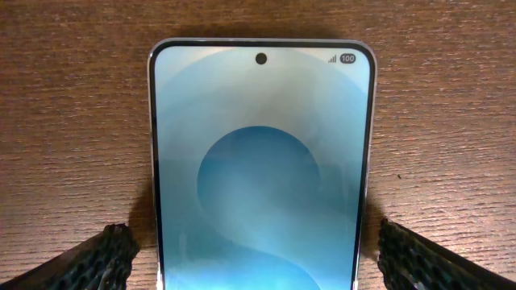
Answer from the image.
Along where the gripper points, the separation between its tips and the phone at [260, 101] is 11 mm.
Aiming the tool tip at the phone without moving forward requires 2 mm right and 48 mm up.
